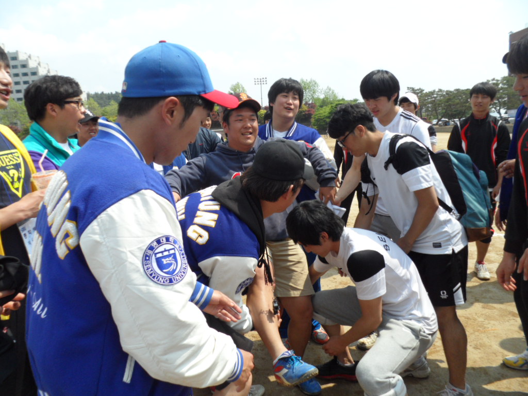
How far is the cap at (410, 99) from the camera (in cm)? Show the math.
Endpoints: (398, 99), (418, 101)
Actual size ≈ 19.6 cm
Size in pixels = √((418 - 398)² + (101 - 99)²) = 20 px
Focal length ≈ 400 px
Distance = focal length × actual size / size in pixels = 400 × 19.6 / 20 = 392.0 cm
